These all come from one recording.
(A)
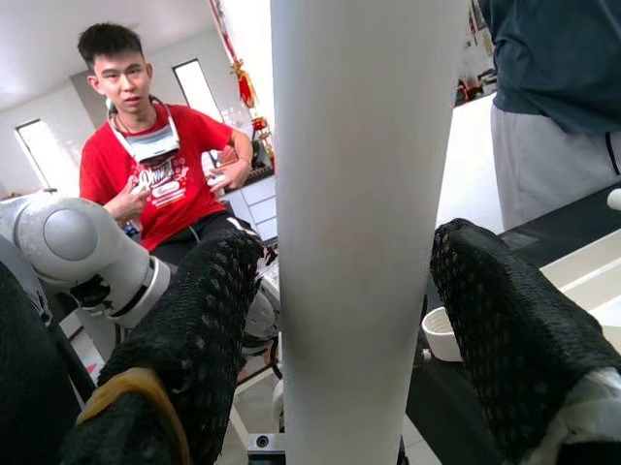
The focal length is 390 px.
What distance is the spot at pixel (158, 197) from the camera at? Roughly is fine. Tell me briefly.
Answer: About 1141 millimeters.
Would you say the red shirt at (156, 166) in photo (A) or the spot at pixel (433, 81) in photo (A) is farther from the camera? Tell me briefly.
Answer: The red shirt at (156, 166) in photo (A).
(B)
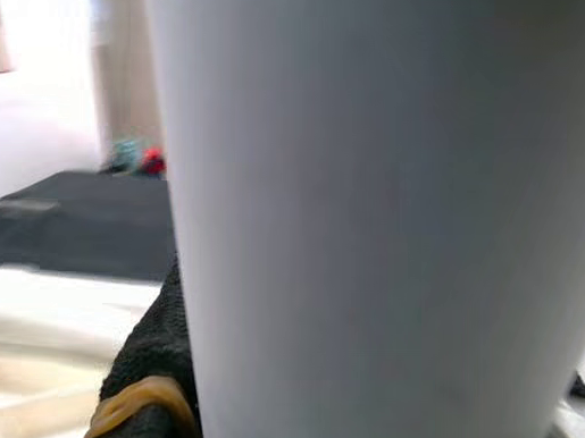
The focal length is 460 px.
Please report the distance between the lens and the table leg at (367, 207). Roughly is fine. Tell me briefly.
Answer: Close to 45 millimeters.
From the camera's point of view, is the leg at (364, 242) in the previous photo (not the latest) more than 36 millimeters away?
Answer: Yes.
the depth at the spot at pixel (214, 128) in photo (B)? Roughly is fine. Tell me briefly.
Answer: Estimated at 48 millimeters.
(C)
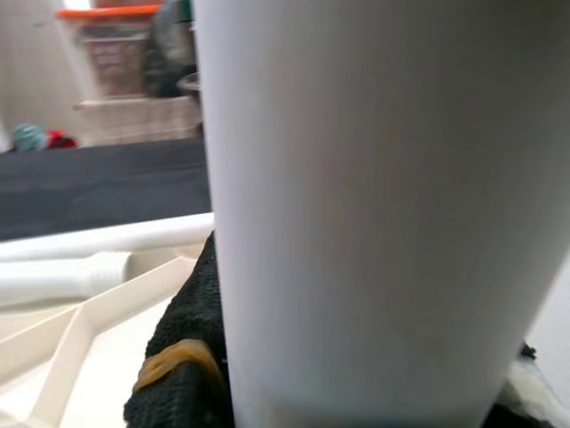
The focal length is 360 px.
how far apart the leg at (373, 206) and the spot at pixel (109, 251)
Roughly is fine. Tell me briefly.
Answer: Somewhere around 320 millimeters.
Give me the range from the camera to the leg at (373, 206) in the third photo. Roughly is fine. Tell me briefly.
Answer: Roughly 45 millimeters from the viewpoint.
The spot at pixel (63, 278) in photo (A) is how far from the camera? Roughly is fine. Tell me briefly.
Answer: About 281 millimeters.
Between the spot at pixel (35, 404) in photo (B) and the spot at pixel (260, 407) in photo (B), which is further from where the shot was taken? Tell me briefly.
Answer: The spot at pixel (35, 404) in photo (B), by depth.
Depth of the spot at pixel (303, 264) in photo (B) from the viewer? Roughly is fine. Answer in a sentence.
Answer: The spot at pixel (303, 264) in photo (B) sits about 49 millimeters away.
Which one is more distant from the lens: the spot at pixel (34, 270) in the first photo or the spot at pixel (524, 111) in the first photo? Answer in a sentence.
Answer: The spot at pixel (524, 111) in the first photo sits farther back.
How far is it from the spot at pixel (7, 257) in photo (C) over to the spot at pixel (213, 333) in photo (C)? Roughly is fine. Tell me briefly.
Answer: Roughly 333 millimeters.
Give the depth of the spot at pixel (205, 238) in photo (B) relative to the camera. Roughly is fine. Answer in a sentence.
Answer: The spot at pixel (205, 238) in photo (B) sits about 56 millimeters away.
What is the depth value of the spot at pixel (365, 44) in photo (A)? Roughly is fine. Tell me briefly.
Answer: About 61 millimeters.
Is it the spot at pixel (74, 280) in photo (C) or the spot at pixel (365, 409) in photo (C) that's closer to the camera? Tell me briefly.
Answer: The spot at pixel (365, 409) in photo (C).
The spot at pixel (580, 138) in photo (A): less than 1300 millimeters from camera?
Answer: Yes.
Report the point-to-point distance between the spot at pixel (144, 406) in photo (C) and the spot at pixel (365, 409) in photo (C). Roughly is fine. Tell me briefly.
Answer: 39 millimeters or so.
